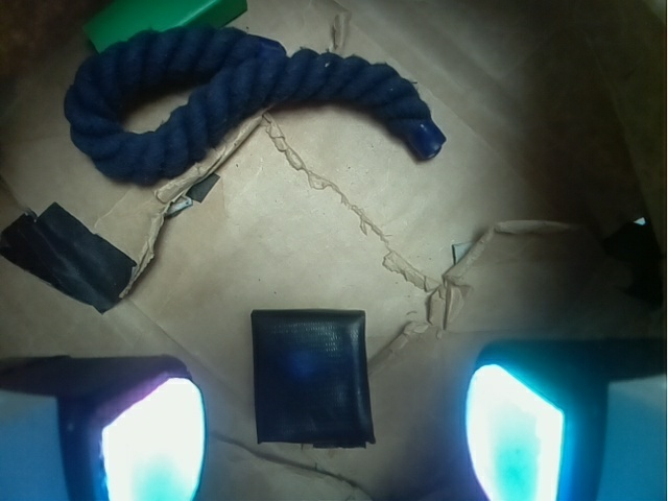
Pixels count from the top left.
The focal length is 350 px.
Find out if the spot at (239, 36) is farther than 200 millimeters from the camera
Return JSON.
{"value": false}
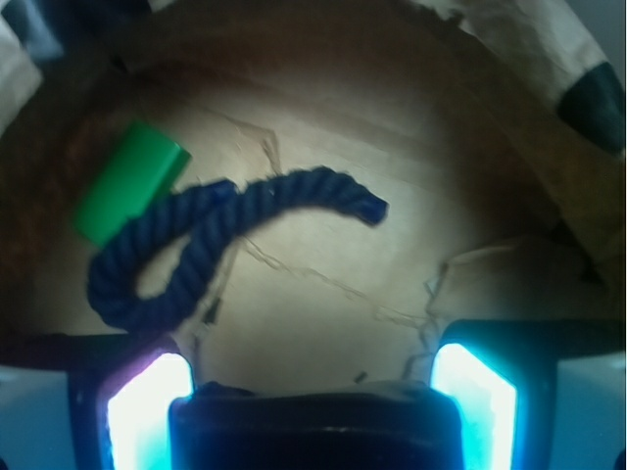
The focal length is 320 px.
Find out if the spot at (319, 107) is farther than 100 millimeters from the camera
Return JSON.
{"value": true}
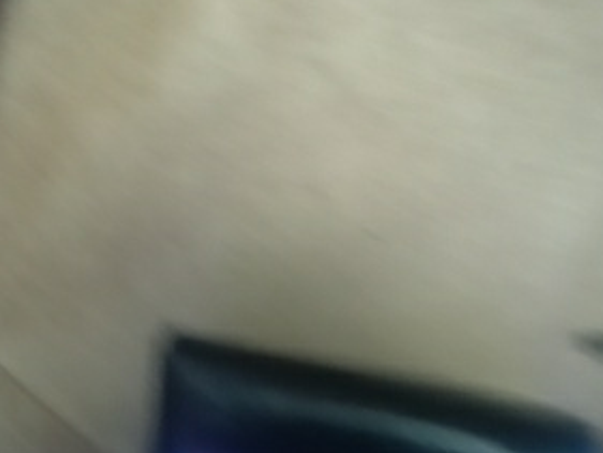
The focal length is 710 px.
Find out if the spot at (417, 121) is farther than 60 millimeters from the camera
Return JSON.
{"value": true}
